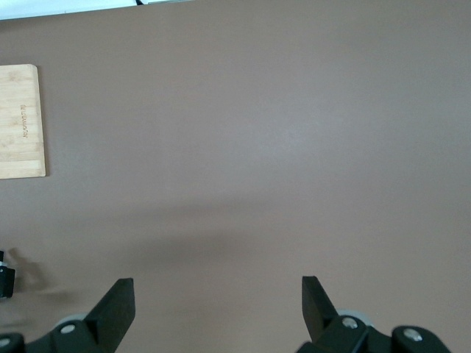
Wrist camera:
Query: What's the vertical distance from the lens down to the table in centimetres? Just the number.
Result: 60.4
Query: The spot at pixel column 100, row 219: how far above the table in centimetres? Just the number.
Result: 0.0
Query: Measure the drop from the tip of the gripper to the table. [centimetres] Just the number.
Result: 44.3
